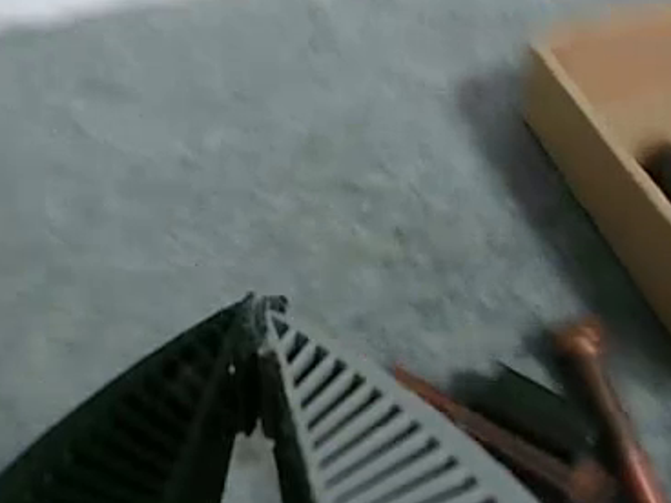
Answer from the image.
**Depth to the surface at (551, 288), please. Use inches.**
About 12.0 inches.

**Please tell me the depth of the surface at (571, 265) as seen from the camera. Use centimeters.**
About 31.1 centimeters.

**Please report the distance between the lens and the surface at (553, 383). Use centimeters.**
About 27.8 centimeters.

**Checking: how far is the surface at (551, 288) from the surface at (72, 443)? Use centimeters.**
About 23.2 centimeters.

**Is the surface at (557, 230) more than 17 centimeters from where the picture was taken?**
Yes.

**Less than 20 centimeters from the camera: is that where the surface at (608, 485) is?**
No.

